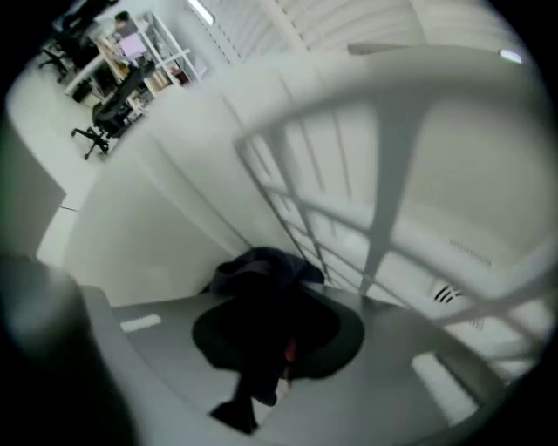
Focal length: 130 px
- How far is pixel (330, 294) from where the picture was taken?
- 0.072 metres
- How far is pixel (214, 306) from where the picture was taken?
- 0.058 metres
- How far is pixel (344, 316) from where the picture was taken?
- 0.053 metres
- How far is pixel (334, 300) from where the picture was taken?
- 0.066 metres
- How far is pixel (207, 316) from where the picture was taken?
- 0.052 metres
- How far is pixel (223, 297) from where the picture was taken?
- 0.069 metres
